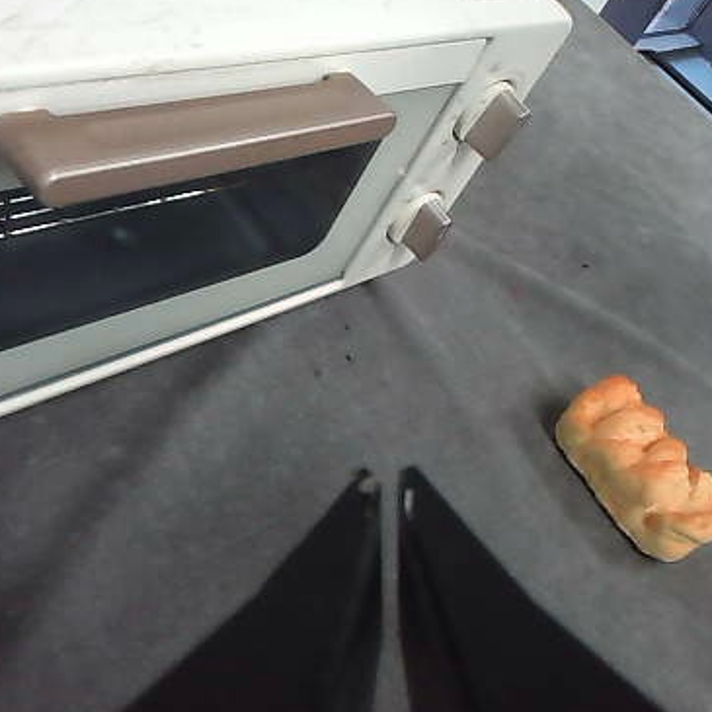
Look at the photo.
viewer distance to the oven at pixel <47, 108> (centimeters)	23.9
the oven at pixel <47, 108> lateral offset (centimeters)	left by 9.3
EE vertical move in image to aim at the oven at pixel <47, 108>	up
